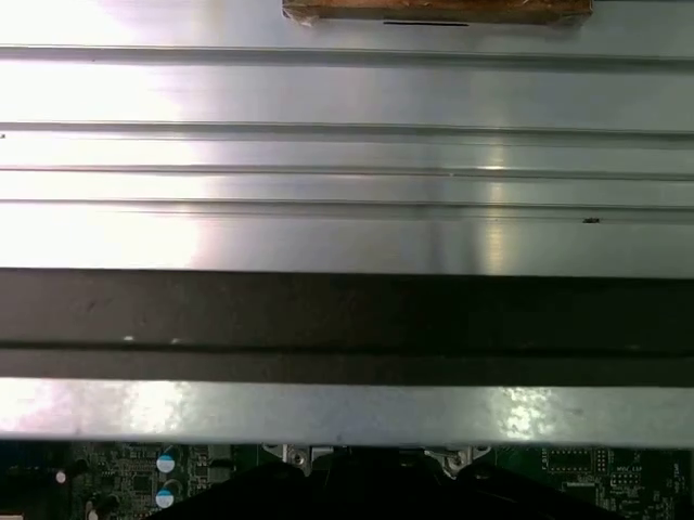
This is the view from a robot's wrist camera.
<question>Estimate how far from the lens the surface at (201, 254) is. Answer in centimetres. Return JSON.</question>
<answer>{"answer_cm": 22.7}</answer>
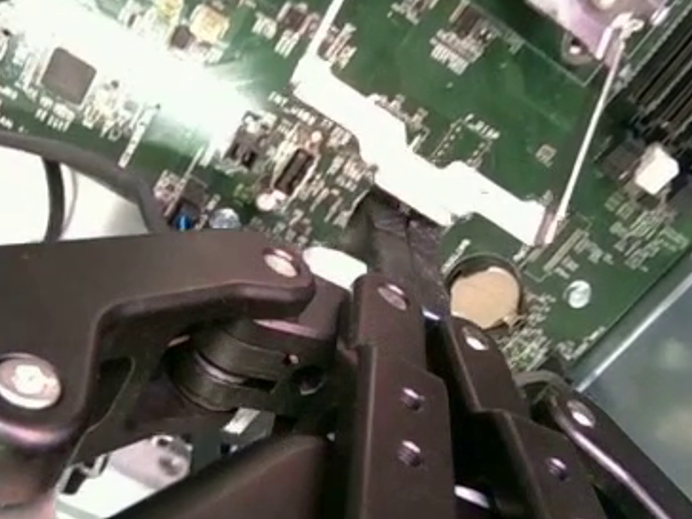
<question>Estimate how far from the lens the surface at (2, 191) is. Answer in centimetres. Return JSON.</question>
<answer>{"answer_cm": 21.4}</answer>
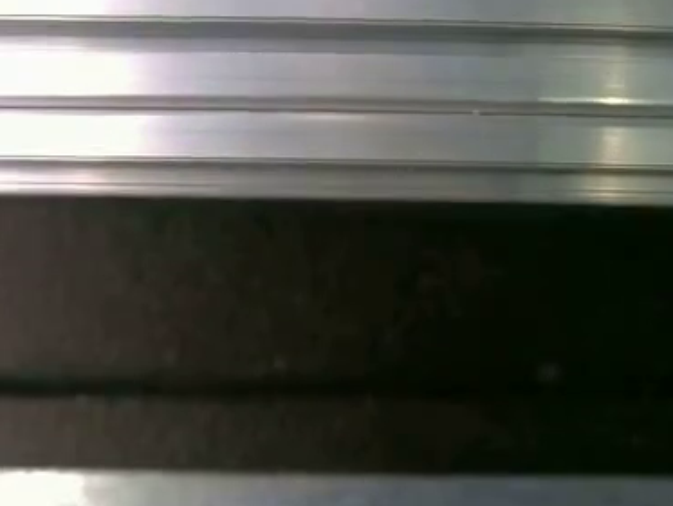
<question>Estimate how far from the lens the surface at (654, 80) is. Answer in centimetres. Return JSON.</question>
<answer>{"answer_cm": 21.2}</answer>
